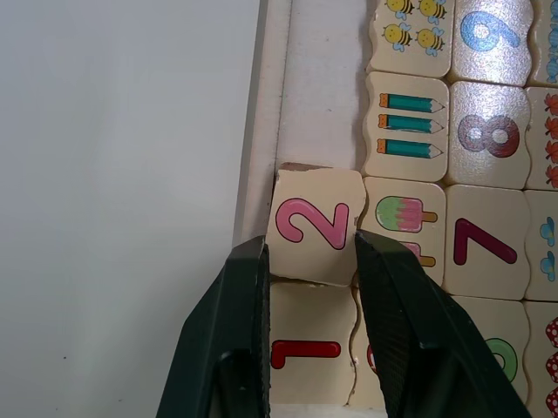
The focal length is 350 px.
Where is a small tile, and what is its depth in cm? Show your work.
Location: (486, 266)
Endpoints: (486, 297), (488, 188)
Span in the image = sqrt((488 - 486)**2 + (297 - 188)**2) = 109 px
Physical span ~ 3.5 cm
Distance from the camera = focal length * physical span / span in the image = 350 * 3.5 / 109 = 11.2 cm
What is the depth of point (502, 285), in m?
0.109
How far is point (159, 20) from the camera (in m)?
0.117
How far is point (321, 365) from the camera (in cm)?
10.5
